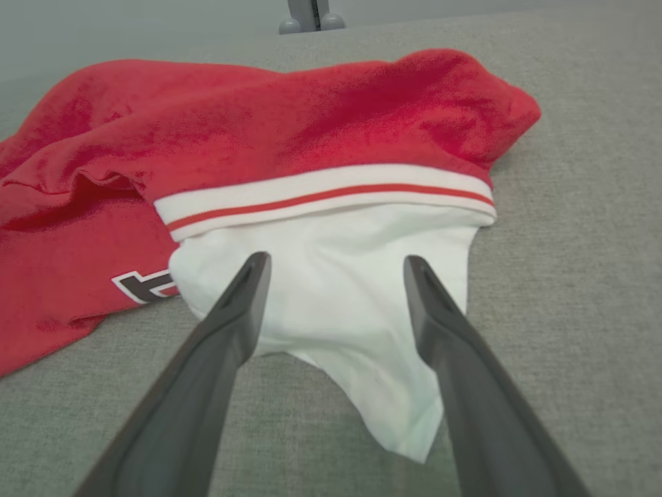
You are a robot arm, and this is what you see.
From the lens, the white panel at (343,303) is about 13.0 centimetres away.
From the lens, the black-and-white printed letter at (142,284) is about 15.2 centimetres away.
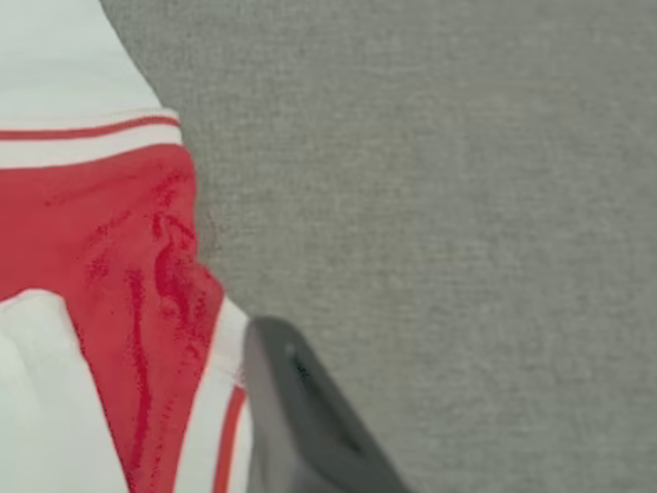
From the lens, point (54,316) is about 19.8 centimetres away.
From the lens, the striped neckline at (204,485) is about 18.3 centimetres away.
